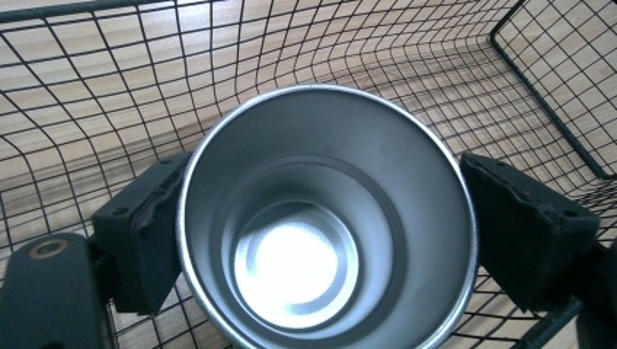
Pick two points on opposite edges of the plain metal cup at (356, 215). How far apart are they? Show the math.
Physical size ≈ 7.5 cm
Edge pixels: (178, 215), (473, 215)
Size in the image = 473 - 178 = 295 px
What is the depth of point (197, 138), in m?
0.173
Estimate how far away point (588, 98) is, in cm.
26.5
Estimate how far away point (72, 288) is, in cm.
5.4
